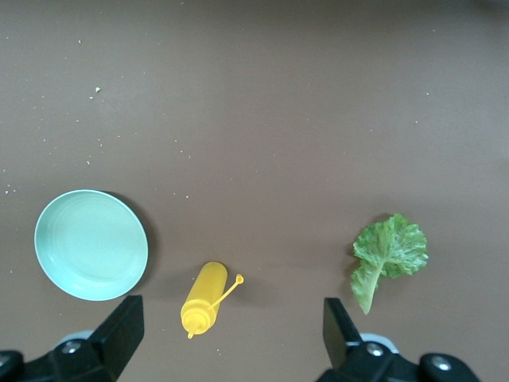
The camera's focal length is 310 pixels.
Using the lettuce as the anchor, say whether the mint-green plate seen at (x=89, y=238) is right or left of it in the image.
Left.

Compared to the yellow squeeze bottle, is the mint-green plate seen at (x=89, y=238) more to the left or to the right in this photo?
Left.

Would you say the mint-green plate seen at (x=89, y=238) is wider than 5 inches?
Yes.

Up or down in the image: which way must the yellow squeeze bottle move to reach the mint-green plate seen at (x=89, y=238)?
Up.

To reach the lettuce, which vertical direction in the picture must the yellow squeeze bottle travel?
Up.

